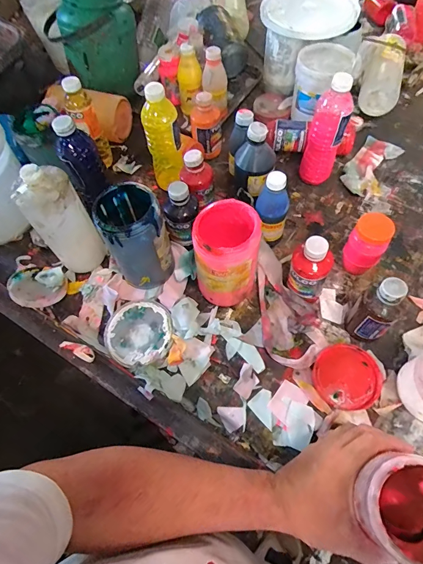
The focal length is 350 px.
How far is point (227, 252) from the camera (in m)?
0.494
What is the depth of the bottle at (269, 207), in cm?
59.7
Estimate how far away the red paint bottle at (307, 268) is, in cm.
54.9
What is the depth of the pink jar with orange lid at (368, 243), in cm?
57.5
